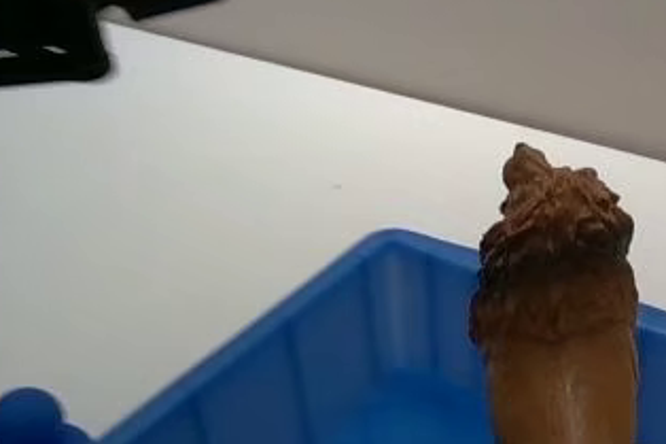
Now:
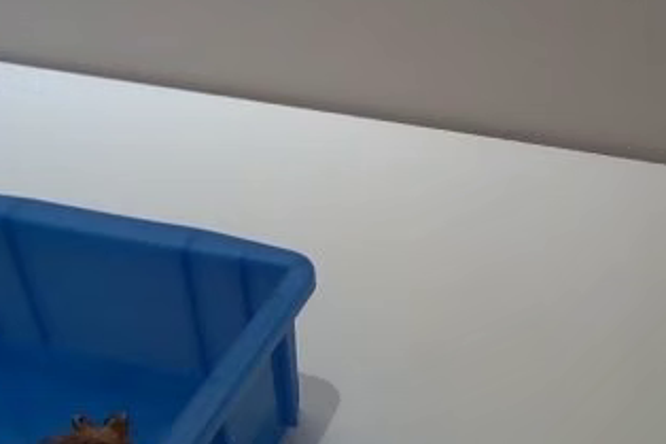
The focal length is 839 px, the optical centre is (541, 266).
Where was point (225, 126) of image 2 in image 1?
[619, 179]
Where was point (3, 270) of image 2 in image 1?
[457, 317]
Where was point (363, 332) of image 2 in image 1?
out of view
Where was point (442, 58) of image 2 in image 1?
out of view
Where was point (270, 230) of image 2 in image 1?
out of view
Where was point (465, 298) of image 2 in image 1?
out of view
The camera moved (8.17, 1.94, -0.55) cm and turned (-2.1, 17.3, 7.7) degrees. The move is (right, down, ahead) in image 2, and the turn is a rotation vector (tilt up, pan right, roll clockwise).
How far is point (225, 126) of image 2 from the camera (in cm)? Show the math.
In image 1: (619, 179)
Lens distortion: small
Without the rotation = (619, 179) rotated by (2.1, -17.3, -7.7) degrees = (348, 153)
Parallax in x = 348 - 225 = 123 px
Pixels from centre = 348 - 541 = -193 px
Depth = (focal length × move right - pixels from centre × move ahead) / parallax = (839 × 8.17 - (-193) × (-0.55)) / 123 = (6854.63 - 106.15) / 123 = 6748.48 / 123 = 54.9 cm
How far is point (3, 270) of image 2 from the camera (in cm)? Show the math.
In image 1: (457, 317)
Lens distortion: too large to triangulate
Depth by eye ≈ 33.8 cm
